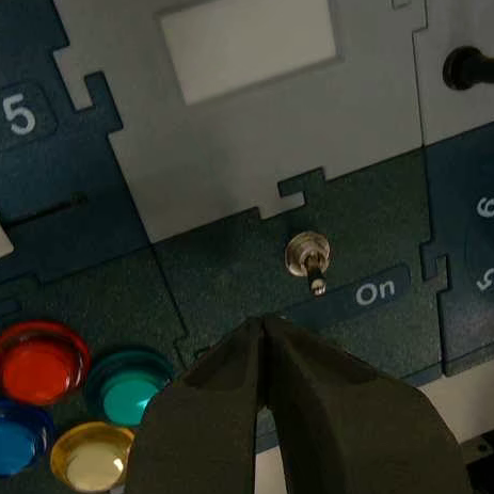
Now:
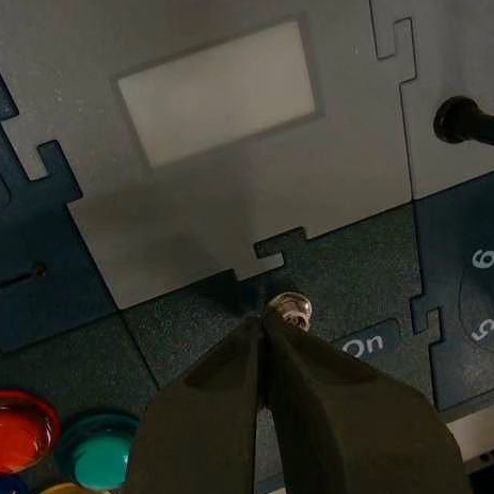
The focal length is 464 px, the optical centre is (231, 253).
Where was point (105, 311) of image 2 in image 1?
[137, 243]
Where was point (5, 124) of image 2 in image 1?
[57, 53]
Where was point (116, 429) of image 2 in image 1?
[144, 366]
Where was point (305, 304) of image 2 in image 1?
[323, 244]
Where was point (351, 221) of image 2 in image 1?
[367, 164]
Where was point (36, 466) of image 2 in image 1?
[66, 403]
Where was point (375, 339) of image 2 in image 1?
[387, 284]
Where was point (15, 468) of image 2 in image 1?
[47, 401]
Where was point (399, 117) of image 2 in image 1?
[411, 65]
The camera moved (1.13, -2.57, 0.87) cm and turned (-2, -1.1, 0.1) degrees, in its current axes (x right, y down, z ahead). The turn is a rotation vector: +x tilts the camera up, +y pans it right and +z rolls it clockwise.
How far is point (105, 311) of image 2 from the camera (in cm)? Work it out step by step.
Same point in image 1: (137, 243)
Lens distortion: small
With the camera's turn undone = (137, 243) rotated by (2, 1.1, -0.1) degrees = (146, 227)
Shift in y = 227 − 311 = -84 px
Pixels from centre = 227 − 253 = -26 px
Depth = (focal length × move down − pixels from centre × move ahead) ÷ shift = (464 × (-2.57) − (-26) × 0.87) ÷ (-84) = (-1192.48 − (-22.62)) ÷ (-84) = -1169.86 ÷ (-84) = 13.9 cm
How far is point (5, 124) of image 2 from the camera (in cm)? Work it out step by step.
Same point in image 1: (57, 53)
Lens distortion: small
With the camera's turn undone = (57, 53) rotated by (2, 1.1, -0.1) degrees = (64, 35)
Shift in y = 35 − 124 = -89 px
Pixels from centre = 35 − 253 = -218 px
Depth = (focal length × move down − pixels from centre × move ahead) ÷ shift = (464 × (-2.57) − (-218) × 0.87) ÷ (-89) = (-1192.48 − (-189.66)) ÷ (-89) = -1002.82 ÷ (-89) = 11.3 cm
